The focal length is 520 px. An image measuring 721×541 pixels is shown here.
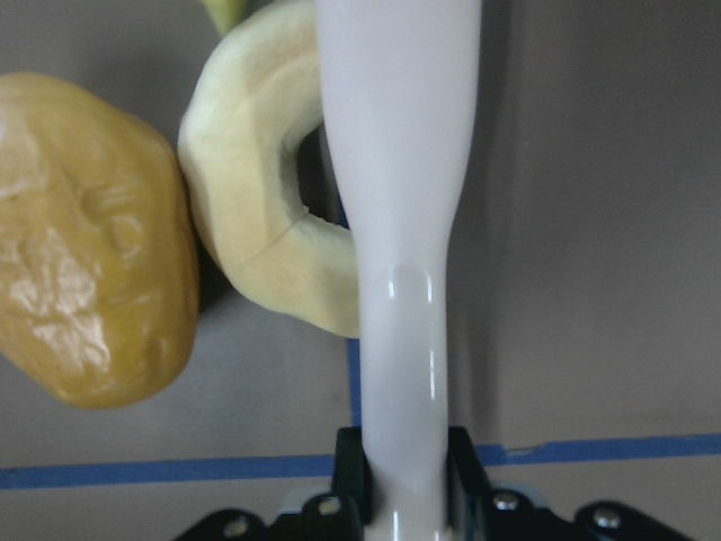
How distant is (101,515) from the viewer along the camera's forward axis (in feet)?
0.702

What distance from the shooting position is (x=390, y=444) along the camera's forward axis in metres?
0.134

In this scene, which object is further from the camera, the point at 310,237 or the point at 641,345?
the point at 641,345

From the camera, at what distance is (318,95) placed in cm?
15.1

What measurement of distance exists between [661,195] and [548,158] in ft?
0.140

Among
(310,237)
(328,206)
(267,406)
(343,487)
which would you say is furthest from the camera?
(267,406)

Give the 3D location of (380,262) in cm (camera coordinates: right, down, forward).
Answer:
(0.5, -0.3, 13.0)

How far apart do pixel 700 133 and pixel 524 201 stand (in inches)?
2.43

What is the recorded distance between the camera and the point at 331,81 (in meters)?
0.125

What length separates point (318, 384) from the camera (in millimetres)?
199

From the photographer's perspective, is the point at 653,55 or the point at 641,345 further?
the point at 641,345

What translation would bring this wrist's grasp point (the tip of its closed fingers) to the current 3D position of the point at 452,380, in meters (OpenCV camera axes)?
(0.022, -0.017, 0.038)

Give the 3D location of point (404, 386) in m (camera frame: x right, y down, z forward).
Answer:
(0.011, 0.029, 0.132)

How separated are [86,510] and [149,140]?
16.0 cm

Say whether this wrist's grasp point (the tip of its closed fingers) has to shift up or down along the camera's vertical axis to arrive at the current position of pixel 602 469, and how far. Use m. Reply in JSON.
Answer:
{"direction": "down", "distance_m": 0.022}

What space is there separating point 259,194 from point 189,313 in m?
0.041

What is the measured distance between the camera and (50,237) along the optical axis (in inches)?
5.22

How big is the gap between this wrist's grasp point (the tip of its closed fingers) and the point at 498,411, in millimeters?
59

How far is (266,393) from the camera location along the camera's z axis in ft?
0.654

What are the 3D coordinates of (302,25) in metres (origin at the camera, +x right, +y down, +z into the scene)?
(-0.017, -0.069, 0.146)

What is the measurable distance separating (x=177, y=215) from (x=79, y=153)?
28 millimetres

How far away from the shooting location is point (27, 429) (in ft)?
0.666

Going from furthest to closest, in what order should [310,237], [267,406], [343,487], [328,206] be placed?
[267,406] > [328,206] > [310,237] > [343,487]

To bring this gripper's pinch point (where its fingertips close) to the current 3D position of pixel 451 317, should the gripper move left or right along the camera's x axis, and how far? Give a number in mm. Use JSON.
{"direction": "right", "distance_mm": 20}

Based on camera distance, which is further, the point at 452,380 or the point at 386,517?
the point at 452,380

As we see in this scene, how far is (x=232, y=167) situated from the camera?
5.86 inches

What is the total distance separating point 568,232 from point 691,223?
4.3 centimetres
